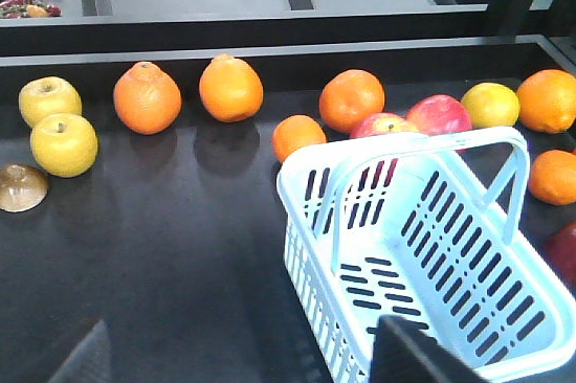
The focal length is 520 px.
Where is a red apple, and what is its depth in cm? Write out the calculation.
Position in the image: (437, 114)
Edges: (406, 117), (466, 111)
Size in pixels = sqrt((466 - 406)^2 + (117 - 111)^2) = 60 px
Actual size ≈ 7.7 cm
Depth = focal length * actual size / size in pixels = 520 * 7.7 / 60 = 66.7 cm
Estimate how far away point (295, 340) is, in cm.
54.8
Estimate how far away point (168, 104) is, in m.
0.713
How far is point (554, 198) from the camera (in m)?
0.673
